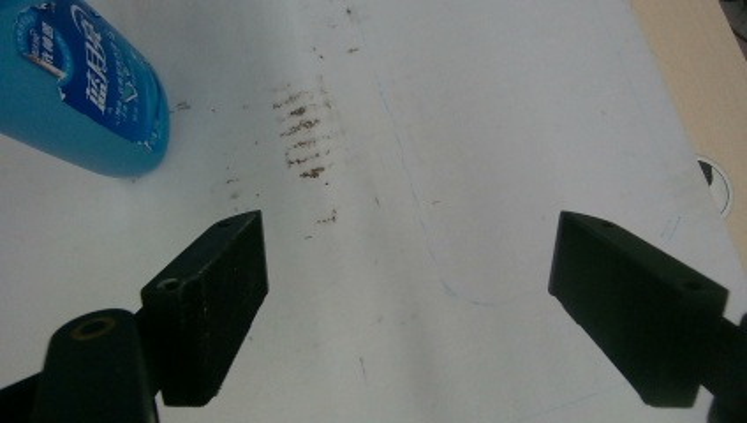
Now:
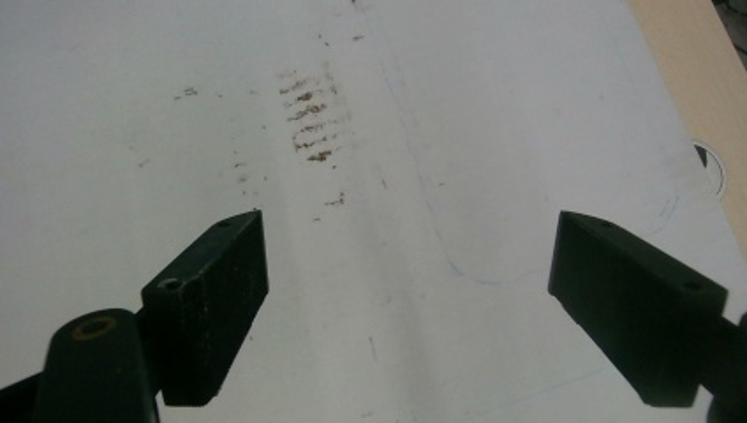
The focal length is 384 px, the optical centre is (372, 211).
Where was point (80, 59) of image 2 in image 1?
hidden
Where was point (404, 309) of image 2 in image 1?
[395, 329]
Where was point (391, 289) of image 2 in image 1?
[383, 309]
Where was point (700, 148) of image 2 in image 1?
[705, 164]
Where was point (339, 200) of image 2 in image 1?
[331, 217]
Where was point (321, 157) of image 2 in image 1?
[314, 174]
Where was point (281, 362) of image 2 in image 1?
[270, 381]
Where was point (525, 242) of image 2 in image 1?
[521, 262]
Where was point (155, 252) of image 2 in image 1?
[147, 269]
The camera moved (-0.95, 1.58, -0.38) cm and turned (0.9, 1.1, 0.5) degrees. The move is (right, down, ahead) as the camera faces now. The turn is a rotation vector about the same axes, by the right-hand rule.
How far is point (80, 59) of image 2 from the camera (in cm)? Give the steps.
Match in image 1: hidden, so can't triangulate
Estimated depth ≈ 26.7 cm
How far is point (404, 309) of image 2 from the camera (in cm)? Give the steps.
Match in image 1: (395, 329)
Lens distortion: small
Corrected for the turn = (395, 329) rotated by (-0.9, -1.1, -0.5) degrees = (389, 335)
Parallax in y = 335 - 309 = 26 px
Pixels from centre = 335 - 211 = 124 px
Depth = (focal length · move down - pixels from centre · move ahead) / parallax = (384 · 1.58 - 124 · (-0.38)) / 26 = (606.72 - (-47.12)) / 26 = 653.84 / 26 = 25.1 cm
